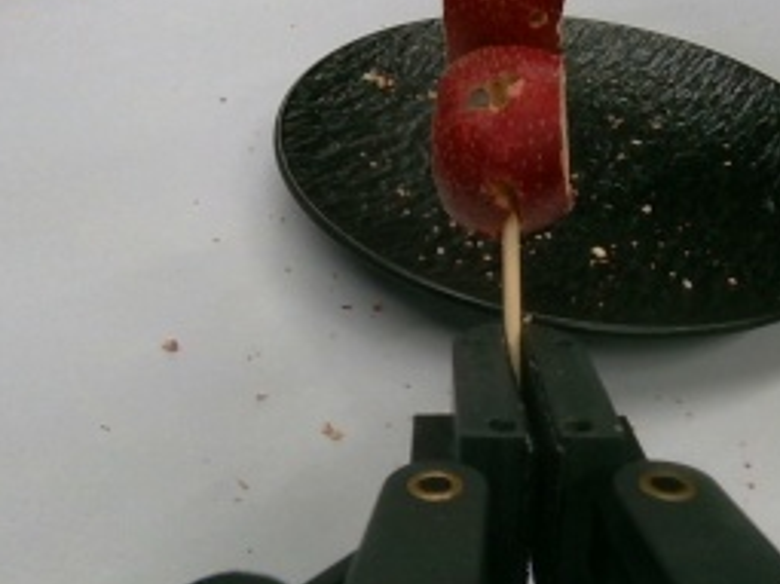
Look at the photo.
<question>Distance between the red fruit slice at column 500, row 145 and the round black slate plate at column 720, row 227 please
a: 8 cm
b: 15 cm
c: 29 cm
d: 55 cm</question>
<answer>b</answer>
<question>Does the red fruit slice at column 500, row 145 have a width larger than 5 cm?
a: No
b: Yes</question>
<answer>a</answer>
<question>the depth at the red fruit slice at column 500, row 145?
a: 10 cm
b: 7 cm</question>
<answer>a</answer>
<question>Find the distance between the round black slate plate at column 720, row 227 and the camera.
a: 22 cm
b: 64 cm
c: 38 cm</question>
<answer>a</answer>
